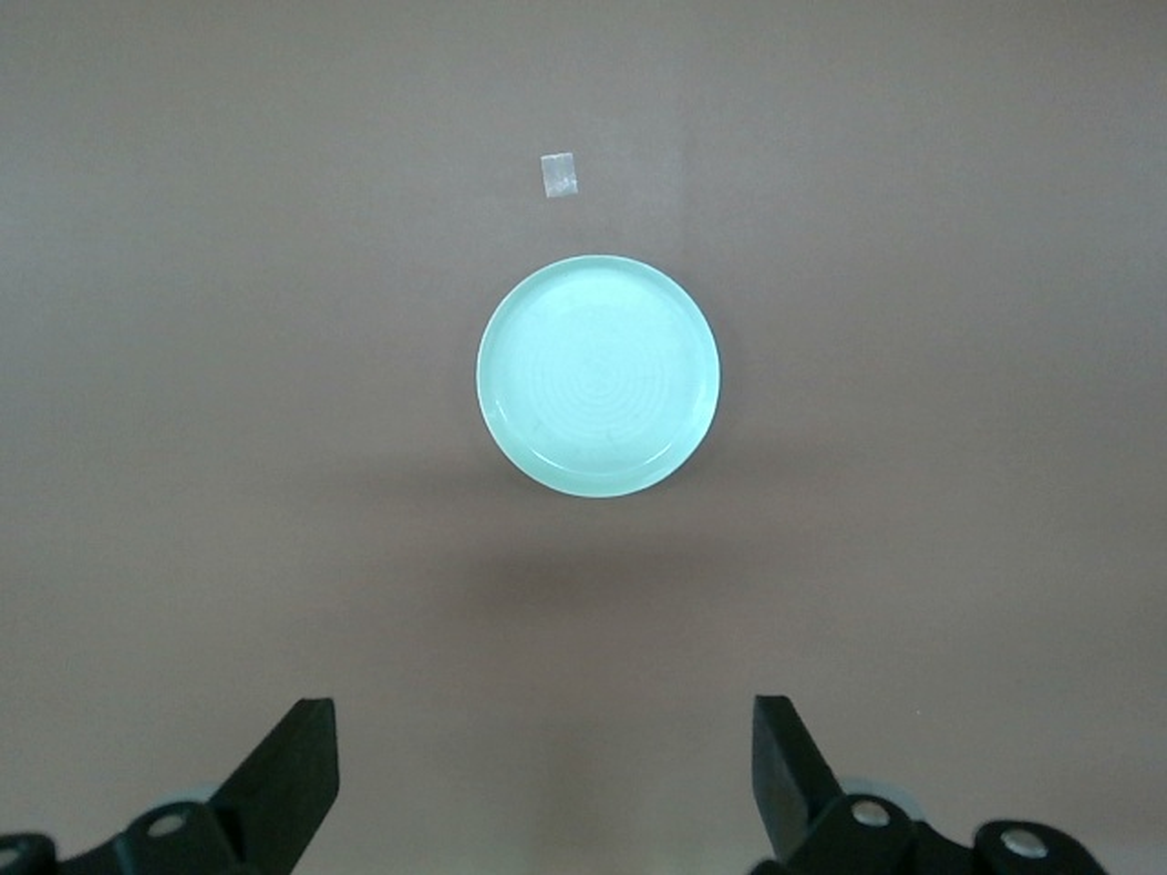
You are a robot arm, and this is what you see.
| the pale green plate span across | 18 centimeters. |
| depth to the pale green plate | 55 centimeters. |
